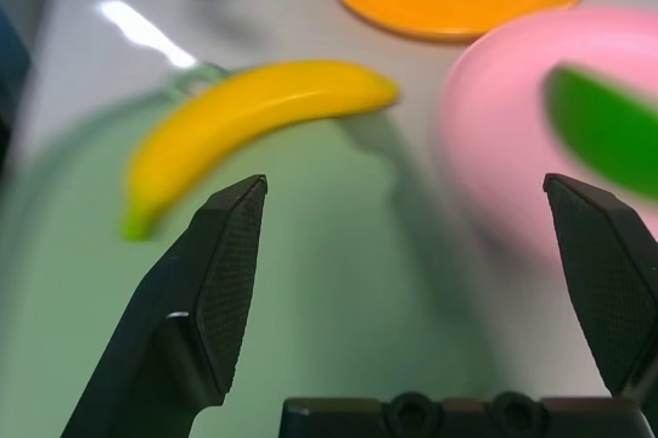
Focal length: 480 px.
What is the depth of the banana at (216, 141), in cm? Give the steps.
True span ≈ 13.9 cm
Opposite edges: (126, 192), (357, 64)
Span in pixels = √((357 − 126)² + (192 − 64)²) = 264 px
Distance from the camera = focal length × true span / span in pixels = 480 × 13.9 / 264 = 25.3 cm
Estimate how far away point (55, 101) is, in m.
0.310
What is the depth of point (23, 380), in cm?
19.9
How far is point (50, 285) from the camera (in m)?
0.226
